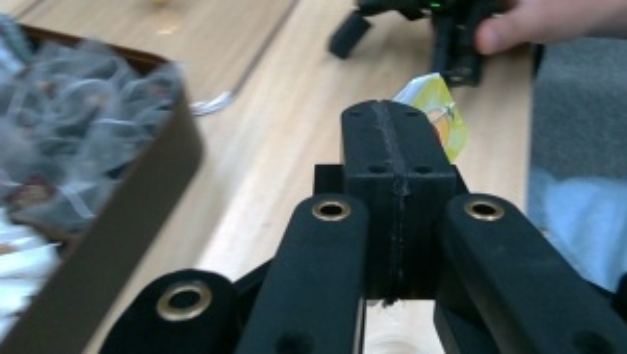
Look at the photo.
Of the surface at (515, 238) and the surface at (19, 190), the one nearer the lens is the surface at (515, 238).
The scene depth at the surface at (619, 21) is 0.312 m.
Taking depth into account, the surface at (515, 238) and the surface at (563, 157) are 1.144 m apart.
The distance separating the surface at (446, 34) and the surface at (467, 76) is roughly 0.034 m.
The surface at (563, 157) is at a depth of 1.055 m.
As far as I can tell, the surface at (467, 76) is 0.292 m from the camera.
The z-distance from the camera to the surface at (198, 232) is 0.295 m.
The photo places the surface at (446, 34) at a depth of 0.300 m.
